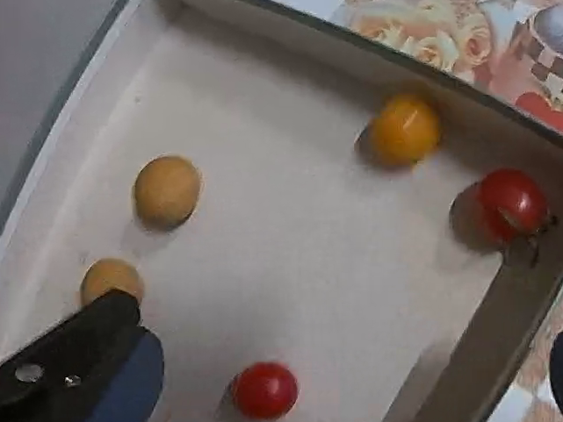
Width-wise, the yellow cherry tomato at pixel (409,125) comes in at 23 mm.
The depth of the yellow cherry tomato at pixel (409,125) is 175 mm.
